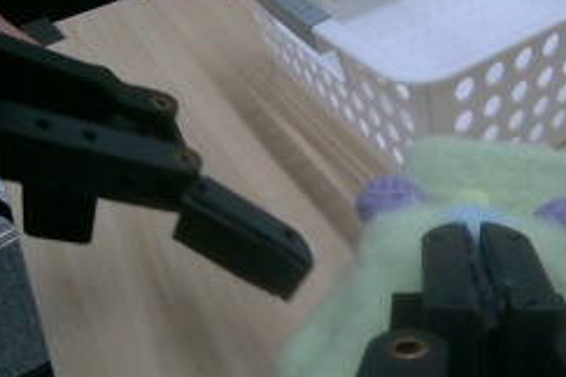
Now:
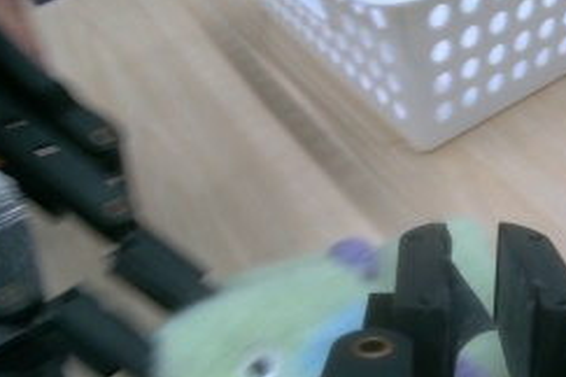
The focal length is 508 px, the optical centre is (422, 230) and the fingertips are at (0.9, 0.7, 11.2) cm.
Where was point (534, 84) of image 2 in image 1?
[549, 144]
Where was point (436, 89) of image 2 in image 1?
[457, 154]
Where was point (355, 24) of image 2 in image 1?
[375, 90]
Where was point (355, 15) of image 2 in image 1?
[376, 83]
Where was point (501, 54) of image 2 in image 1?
[520, 119]
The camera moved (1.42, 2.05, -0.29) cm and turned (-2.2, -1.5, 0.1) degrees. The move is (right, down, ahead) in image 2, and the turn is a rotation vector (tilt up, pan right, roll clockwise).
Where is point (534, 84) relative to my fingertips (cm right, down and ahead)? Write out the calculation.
Same point in image 1: (549, 144)
Lens distortion: small
With the camera's turn undone = (549, 144) rotated by (2.2, 1.5, -0.1) degrees = (564, 123)
Parallax in y = 123 - 84 = 39 px
Pixels from centre = 123 - 230 = -107 px
Depth = (focal length * move down - pixels from centre * move ahead) / parallax = (508 * 2.05 - (-107) * (-0.29)) / 39 = (1041.4 - 31.03) / 39 = 1010.37 / 39 = 25.9 cm
Right of the camera = (x - centre x) * depth / focal length = (534 - 422) * 25.9 / 508 = 5.7 cm
Down from the camera = (y - centre y) * depth / focal length = (84 - 230) * 25.9 / 508 = -7.4 cm
From the fingertips = (right, down, depth) - fingertips = (5.7, -7.4, 25.9) - (0.9, 0.7, 11.2) = (4.8, -8.1, 14.7) cm
Would the fingertips close on that exact spot? no
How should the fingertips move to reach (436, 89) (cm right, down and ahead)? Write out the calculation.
Same point in image 1: (457, 154)
Lens distortion: small
With the camera's turn undone = (457, 154) rotated by (2.2, 1.5, -0.1) degrees = (471, 134)
Parallax in y = 134 - 89 = 45 px
Pixels from centre = 134 - 230 = -96 px
Depth = (focal length * move down - pixels from centre * move ahead) / parallax = (508 * 2.05 - (-96) * (-0.29)) / 45 = (1041.4 - 27.84) / 45 = 1013.56 / 45 = 22.5 cm
Right of the camera = (x - centre x) * depth / focal length = (436 - 422) * 22.5 / 508 = 0.6 cm
Down from the camera = (y - centre y) * depth / focal length = (89 - 230) * 22.5 / 508 = -6.2 cm
From the fingertips = (right, down, depth) - fingertips = (0.6, -6.2, 22.5) - (0.9, 0.7, 11.2) = (-0.3, -6.9, 11.3) cm
Would the fingertips close on that exact spot? no
